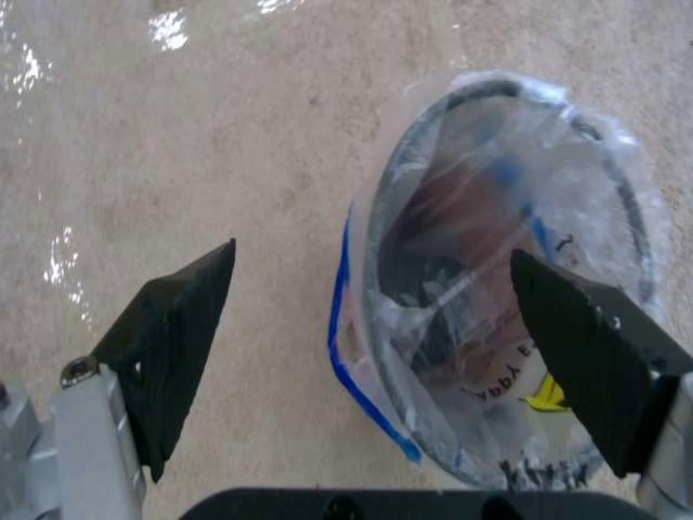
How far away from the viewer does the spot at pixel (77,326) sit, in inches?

17.5

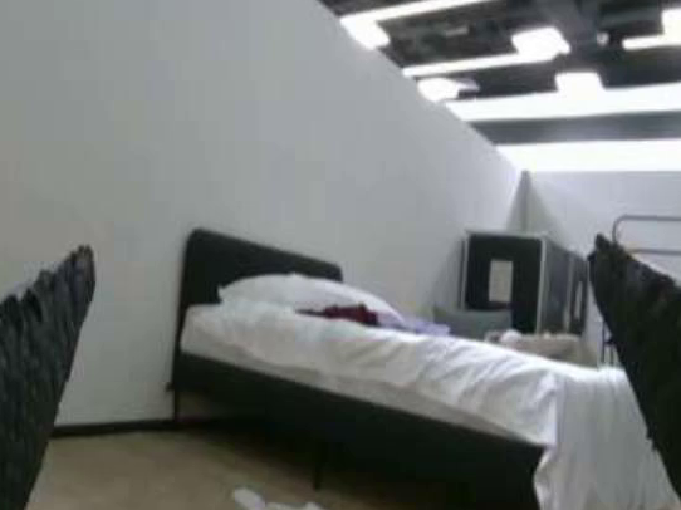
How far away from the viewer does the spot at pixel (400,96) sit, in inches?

196.9

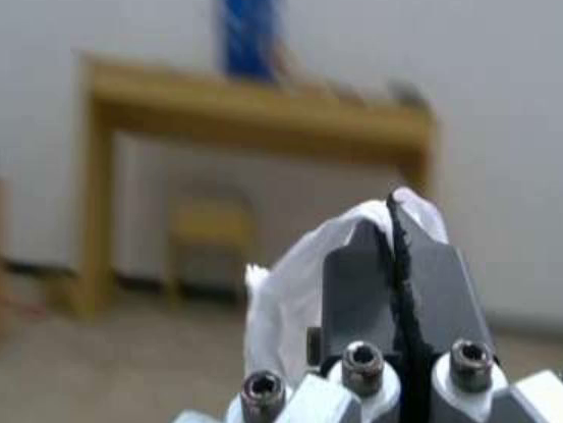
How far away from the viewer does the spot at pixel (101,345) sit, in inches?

72.9

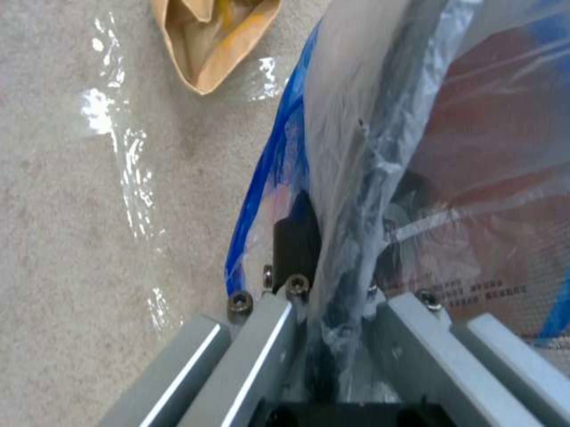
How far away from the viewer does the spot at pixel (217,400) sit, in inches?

2.5

